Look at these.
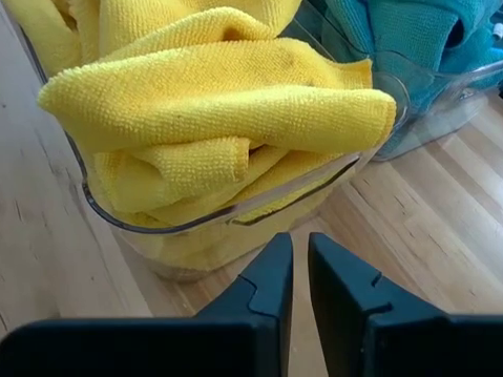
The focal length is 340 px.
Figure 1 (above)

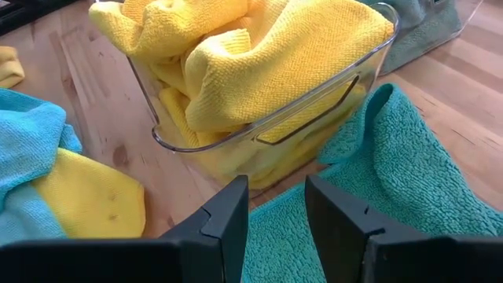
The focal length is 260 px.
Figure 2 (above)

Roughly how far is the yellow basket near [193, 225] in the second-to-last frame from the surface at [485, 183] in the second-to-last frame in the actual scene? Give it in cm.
29.2 cm

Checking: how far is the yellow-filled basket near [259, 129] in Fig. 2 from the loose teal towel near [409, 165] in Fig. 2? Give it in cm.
11.6 cm

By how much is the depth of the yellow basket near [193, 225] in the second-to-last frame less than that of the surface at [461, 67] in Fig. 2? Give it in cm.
13.2 cm

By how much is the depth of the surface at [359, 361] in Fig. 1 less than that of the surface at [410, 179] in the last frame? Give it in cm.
12.0 cm

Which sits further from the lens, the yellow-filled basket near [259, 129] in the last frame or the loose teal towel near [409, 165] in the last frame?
the loose teal towel

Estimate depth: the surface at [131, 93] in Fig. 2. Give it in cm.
33.7 cm

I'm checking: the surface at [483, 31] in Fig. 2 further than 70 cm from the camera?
no

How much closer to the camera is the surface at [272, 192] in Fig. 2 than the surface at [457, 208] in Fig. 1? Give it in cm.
5.7 cm

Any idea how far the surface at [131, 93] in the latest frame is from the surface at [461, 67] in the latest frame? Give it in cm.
38.6 cm

